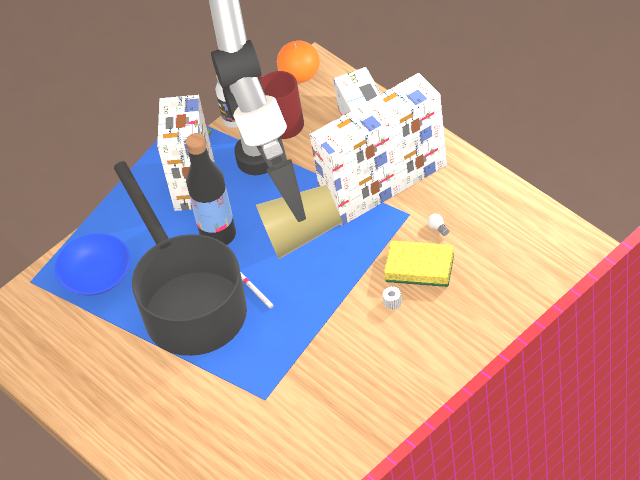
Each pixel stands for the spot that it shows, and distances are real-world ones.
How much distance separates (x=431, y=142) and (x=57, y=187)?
4.396 ft

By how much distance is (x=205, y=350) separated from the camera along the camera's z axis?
3.109 m

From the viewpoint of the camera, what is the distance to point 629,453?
3.441m

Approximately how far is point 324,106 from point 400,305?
45.4 centimetres

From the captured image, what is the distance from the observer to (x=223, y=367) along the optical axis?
3.095 metres

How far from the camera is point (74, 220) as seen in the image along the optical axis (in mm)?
4279

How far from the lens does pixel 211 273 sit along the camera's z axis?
320.9 cm

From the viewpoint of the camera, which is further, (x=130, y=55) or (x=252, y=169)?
(x=130, y=55)

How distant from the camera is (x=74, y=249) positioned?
3254 millimetres

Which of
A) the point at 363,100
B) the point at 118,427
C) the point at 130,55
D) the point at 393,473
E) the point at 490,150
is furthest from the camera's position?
the point at 130,55

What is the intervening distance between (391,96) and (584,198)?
1086mm

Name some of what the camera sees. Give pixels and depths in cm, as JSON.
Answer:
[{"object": "bulb", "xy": [437, 224], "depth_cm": 320.1}, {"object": "bottle", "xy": [208, 193], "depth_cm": 314.1}]

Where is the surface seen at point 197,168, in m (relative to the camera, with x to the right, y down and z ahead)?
(-0.191, -0.112, 3.115)

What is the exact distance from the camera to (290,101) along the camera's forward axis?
3.318 meters

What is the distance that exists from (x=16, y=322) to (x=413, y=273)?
0.642 meters

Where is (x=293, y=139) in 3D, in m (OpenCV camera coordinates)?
(-0.045, -0.170, 3.378)

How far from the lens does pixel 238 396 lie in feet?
10.036
